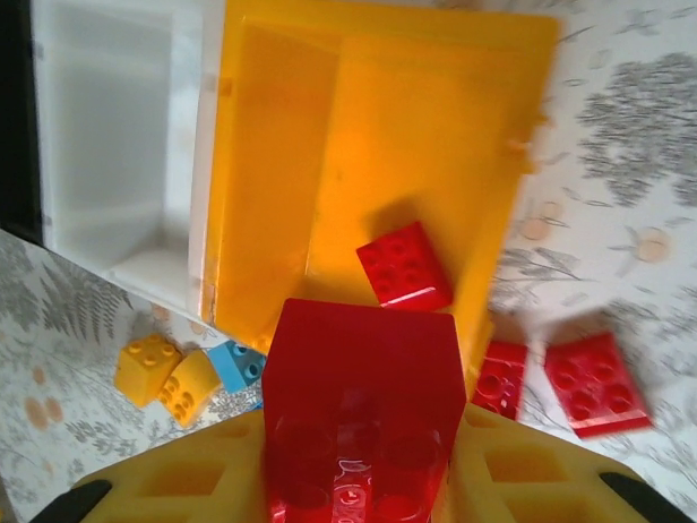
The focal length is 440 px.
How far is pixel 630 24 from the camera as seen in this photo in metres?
0.175

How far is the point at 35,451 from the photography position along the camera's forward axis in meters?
0.498

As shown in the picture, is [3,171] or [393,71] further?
[3,171]

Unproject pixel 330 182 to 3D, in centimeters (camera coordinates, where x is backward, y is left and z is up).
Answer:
(-24.8, 1.0, 4.4)

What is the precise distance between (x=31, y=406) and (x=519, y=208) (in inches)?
21.18

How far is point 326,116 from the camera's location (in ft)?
0.773

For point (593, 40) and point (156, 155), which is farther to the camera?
point (156, 155)

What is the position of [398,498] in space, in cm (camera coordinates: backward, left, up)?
(-7.7, -0.9, -4.1)

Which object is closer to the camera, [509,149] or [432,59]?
[509,149]

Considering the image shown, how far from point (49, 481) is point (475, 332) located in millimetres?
563

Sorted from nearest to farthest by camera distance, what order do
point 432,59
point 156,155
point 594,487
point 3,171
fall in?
1. point 594,487
2. point 432,59
3. point 156,155
4. point 3,171

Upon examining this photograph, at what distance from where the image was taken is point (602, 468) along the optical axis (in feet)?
0.211

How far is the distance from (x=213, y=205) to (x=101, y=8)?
130mm

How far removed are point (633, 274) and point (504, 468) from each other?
0.162 metres

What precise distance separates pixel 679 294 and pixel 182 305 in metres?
0.255

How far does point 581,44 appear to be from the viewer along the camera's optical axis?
0.184 meters

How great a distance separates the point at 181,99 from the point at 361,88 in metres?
0.127

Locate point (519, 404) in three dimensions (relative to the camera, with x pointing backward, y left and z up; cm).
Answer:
(-21.0, -8.2, -6.8)

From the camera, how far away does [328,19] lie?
0.153 meters

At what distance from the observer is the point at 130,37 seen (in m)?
0.252

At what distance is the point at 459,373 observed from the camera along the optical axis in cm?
7.1

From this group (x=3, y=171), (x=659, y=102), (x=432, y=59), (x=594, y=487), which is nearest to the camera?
(x=594, y=487)

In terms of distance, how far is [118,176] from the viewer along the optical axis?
0.275m
